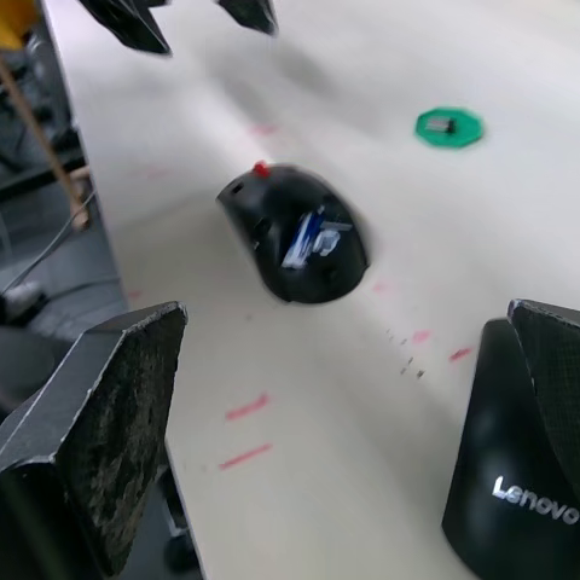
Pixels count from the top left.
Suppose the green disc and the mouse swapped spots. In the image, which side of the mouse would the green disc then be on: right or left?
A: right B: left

B

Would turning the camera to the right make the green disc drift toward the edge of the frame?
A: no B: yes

A

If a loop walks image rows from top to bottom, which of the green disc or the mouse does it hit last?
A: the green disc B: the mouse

B

